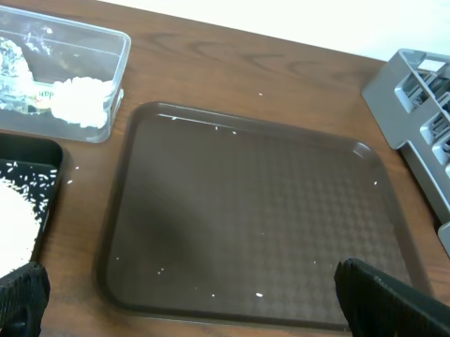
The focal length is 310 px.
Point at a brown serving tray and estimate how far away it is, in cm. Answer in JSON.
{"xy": [254, 200], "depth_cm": 41.3}
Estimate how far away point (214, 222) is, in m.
0.383
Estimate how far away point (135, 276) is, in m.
0.327
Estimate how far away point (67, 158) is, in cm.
39.6
